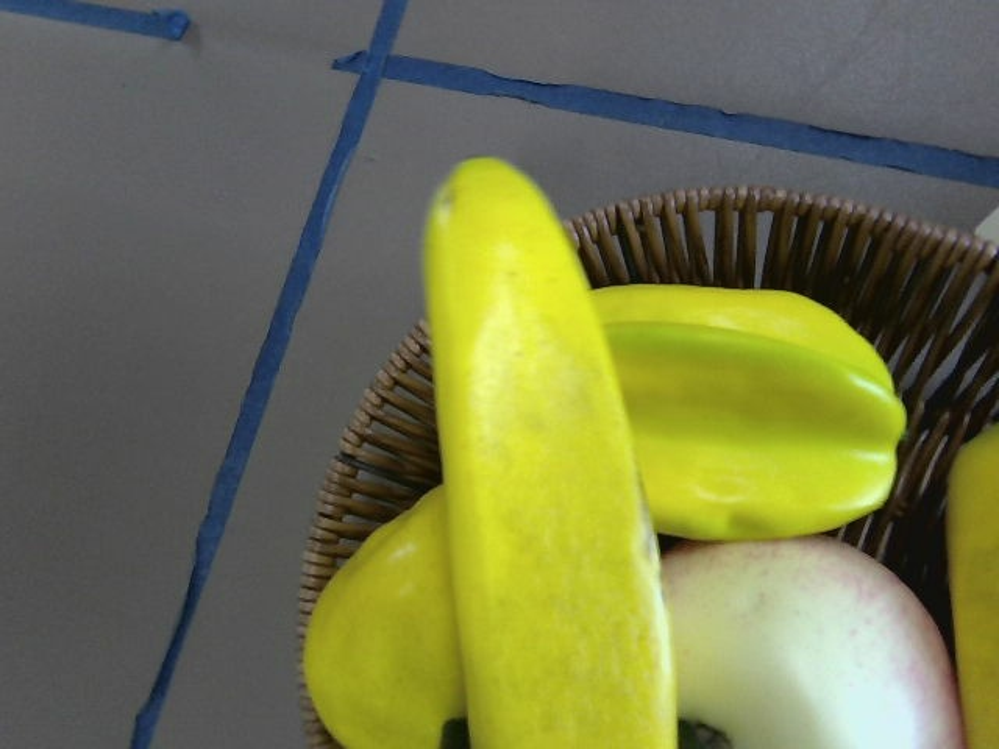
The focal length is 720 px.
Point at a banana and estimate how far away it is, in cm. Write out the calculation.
Position in the image: (564, 628)
Edges: (443, 466), (631, 447)
Size in the image = √((631 − 443)² + (466 − 447)²) = 189 px
Physical size ≈ 3.3 cm
Distance = focal length × physical size ÷ size in the image = 720 × 3.3 ÷ 189 = 12.6 cm
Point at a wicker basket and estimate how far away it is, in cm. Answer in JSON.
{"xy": [913, 284], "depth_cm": 19.1}
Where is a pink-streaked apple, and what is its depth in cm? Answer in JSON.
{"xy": [806, 648], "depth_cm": 14.7}
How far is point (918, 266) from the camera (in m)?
0.19
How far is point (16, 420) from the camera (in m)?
0.29
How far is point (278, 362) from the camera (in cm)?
27.0
